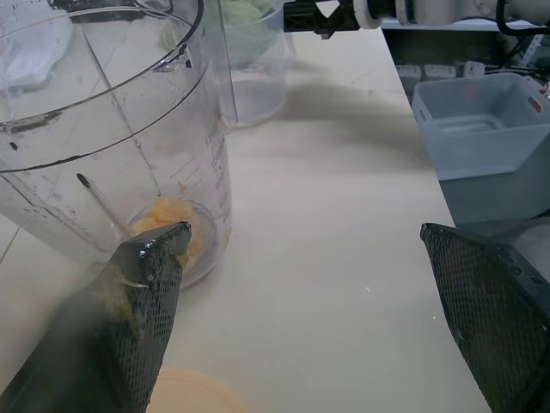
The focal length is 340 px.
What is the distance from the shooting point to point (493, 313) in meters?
0.068

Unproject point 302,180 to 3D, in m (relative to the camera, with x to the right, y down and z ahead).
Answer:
(0.027, -0.026, 0.318)

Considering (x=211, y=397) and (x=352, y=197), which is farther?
(x=352, y=197)

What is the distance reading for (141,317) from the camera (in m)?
0.065

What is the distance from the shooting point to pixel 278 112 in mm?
379

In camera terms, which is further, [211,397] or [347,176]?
[347,176]

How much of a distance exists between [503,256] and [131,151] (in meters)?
0.125

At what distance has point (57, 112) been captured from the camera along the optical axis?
0.337 ft

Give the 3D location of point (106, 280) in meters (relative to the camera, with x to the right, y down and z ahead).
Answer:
(-0.031, 0.014, 0.062)

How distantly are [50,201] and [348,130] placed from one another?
291 mm

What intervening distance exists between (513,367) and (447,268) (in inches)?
1.10

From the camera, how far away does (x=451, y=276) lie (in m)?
0.084

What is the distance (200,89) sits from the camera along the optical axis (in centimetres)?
14.5

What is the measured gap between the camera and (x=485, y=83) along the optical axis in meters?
0.873

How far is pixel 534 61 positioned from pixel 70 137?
1.379 meters

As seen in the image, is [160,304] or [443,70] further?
[443,70]

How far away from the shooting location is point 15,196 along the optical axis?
0.130 m
